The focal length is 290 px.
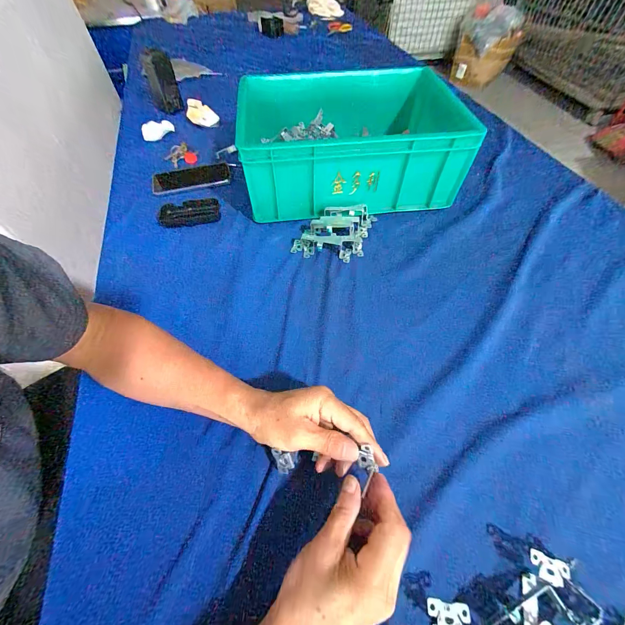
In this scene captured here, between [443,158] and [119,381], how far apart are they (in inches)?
23.14

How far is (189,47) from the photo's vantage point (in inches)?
54.36

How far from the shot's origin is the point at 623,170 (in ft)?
6.217

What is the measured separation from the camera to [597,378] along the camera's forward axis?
0.384m

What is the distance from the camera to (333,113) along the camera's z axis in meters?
0.671

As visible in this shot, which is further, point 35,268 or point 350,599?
point 35,268

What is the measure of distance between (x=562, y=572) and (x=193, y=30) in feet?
6.625

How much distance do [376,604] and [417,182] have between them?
573 millimetres

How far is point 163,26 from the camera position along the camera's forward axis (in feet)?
4.581

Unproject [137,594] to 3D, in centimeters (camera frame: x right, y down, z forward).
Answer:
(-16.9, 27.2, 28.3)

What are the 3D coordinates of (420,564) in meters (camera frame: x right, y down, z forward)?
(0.105, 0.243, 0.282)

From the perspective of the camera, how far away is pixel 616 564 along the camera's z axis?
0.273 m

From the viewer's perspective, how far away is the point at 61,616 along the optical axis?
26.5 cm

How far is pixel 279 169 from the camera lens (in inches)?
18.89

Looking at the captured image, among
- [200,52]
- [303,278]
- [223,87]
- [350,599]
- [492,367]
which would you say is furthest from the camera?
[200,52]

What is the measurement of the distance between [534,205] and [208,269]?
0.645 metres

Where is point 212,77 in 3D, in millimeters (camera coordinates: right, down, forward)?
(-324, -759, 945)

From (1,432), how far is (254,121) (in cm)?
73.4

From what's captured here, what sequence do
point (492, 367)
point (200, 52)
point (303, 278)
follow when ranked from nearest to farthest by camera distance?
1. point (492, 367)
2. point (303, 278)
3. point (200, 52)

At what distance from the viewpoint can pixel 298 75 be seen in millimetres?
613

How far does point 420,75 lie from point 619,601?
2.641ft

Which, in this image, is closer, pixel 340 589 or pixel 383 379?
pixel 340 589

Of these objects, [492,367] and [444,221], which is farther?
[444,221]
